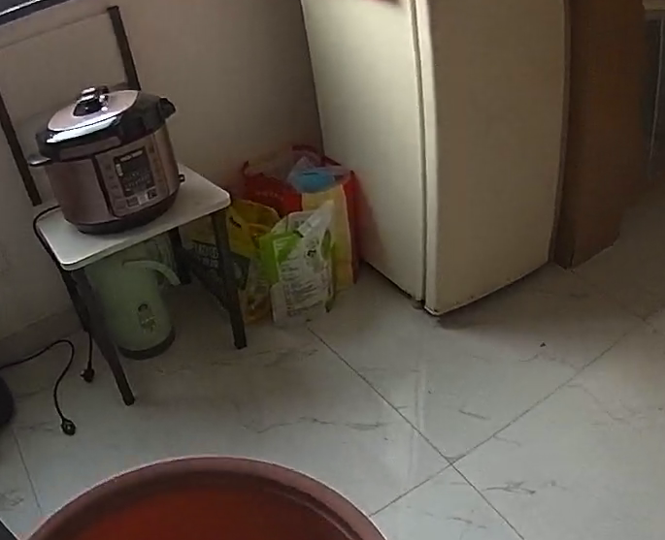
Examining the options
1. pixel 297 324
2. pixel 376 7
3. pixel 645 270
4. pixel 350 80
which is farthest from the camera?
pixel 645 270

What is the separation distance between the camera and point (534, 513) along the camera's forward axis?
1090 mm

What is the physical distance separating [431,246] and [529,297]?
0.395m

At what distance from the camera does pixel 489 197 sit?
4.784ft

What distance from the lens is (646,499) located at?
3.608 ft

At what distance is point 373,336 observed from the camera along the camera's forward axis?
153.4 cm

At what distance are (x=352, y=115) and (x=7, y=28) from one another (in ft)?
2.840

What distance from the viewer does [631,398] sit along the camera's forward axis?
1332mm

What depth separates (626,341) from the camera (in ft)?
4.906

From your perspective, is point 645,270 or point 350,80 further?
point 645,270

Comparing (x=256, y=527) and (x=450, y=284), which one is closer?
(x=256, y=527)

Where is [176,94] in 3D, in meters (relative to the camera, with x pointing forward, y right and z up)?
(1.534, -0.390, 0.486)

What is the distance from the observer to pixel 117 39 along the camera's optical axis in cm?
136.9

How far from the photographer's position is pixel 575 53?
4.657 ft

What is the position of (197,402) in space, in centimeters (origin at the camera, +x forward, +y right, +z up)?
(137.4, -32.0, -31.6)

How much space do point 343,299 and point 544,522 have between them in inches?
32.47

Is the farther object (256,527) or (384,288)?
(384,288)

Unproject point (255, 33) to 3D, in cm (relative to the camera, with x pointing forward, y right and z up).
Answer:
(158.4, -17.5, 67.1)

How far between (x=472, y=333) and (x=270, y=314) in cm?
53.7

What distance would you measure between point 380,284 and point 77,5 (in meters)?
1.097

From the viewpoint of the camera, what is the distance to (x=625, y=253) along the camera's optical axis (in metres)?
1.833

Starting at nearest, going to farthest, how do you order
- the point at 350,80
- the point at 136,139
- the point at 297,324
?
the point at 136,139, the point at 350,80, the point at 297,324

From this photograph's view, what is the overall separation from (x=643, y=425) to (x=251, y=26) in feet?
4.613
